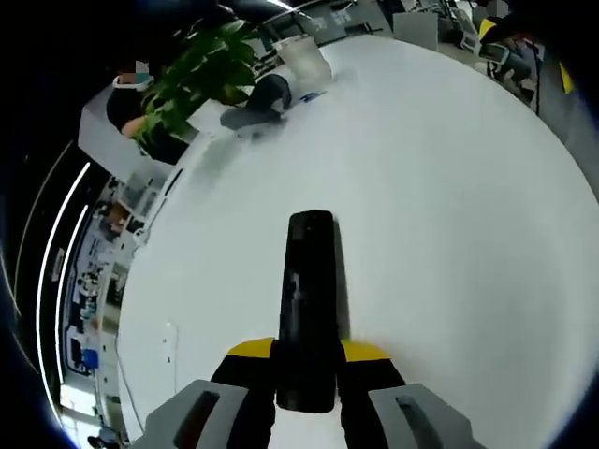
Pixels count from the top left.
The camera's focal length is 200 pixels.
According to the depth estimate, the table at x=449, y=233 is 119 mm from the camera.
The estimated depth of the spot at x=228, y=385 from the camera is 55 mm.
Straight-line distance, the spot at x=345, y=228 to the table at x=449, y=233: 85 mm.
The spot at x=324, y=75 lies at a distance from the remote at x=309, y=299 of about 454 mm.
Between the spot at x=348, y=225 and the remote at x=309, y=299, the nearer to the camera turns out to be the remote at x=309, y=299.
